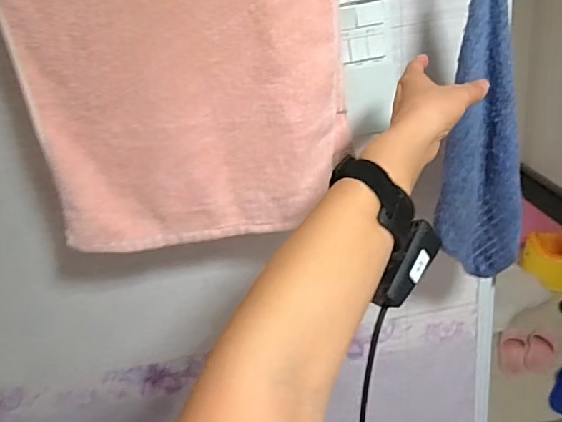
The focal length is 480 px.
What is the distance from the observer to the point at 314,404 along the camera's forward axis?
0.268 metres

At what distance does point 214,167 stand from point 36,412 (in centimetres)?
54.5

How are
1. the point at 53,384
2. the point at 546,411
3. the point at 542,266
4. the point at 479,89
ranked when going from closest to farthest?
the point at 479,89
the point at 53,384
the point at 546,411
the point at 542,266

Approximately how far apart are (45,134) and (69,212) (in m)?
0.088

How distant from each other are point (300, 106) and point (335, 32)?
0.082 metres

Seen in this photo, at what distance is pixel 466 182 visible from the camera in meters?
0.539

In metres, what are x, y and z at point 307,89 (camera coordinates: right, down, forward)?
(0.028, -0.127, 0.495)

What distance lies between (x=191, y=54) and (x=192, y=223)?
0.192 m

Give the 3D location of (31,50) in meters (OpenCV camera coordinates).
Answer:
(-0.242, -0.155, 0.447)

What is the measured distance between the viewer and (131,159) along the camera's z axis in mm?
518

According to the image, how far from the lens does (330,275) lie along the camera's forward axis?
0.290 m

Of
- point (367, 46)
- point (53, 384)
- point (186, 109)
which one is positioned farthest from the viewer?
point (53, 384)

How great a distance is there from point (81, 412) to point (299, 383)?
2.165ft

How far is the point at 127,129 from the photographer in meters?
0.503

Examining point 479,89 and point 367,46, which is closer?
point 479,89

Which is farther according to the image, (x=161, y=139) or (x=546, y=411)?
(x=546, y=411)

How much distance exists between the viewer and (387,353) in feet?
2.691

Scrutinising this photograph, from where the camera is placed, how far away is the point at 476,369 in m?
0.879

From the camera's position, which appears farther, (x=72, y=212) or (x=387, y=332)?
(x=387, y=332)

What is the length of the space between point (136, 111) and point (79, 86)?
0.060m

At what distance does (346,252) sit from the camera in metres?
0.304

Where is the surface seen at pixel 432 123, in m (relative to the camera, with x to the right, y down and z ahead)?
(0.118, -0.069, 0.380)

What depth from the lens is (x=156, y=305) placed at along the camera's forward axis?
2.451 feet
